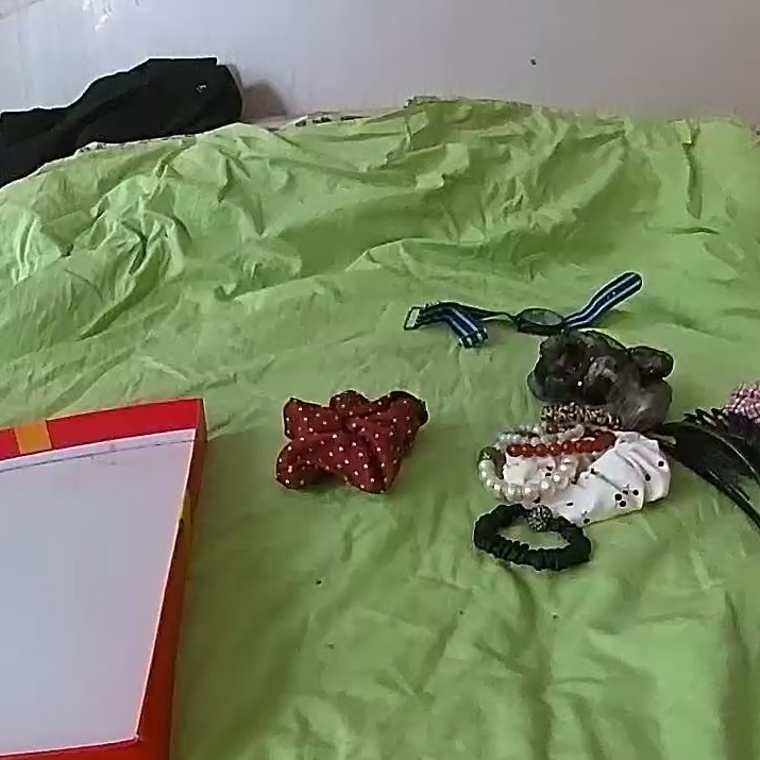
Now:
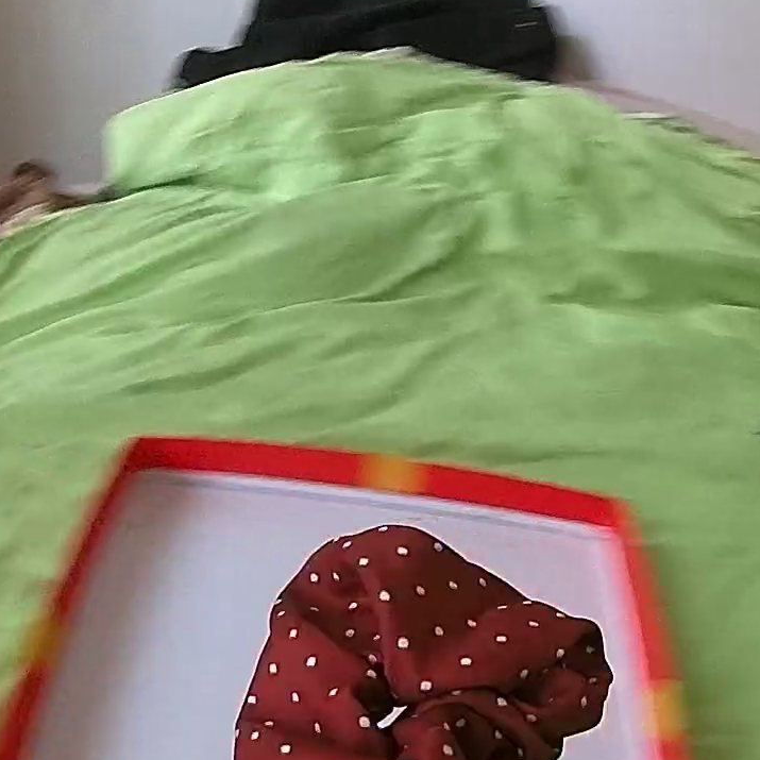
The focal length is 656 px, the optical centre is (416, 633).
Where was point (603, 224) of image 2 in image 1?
[255, 220]
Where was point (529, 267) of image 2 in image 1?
[209, 277]
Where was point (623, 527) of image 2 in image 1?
[198, 419]
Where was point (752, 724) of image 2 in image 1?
[319, 524]
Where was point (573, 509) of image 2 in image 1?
[169, 418]
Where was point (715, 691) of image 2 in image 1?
[283, 508]
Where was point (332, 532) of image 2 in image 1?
out of view
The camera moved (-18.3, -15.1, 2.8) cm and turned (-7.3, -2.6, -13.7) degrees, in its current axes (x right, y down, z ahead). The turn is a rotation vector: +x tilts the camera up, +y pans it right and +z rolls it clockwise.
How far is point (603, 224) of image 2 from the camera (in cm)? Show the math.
Same point in image 1: (255, 220)
Lens distortion: too large to triangulate
Depth by eye ≈ 46.0 cm
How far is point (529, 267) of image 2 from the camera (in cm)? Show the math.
Same point in image 1: (209, 277)
Lens distortion: too large to triangulate
Depth by eye ≈ 48.7 cm
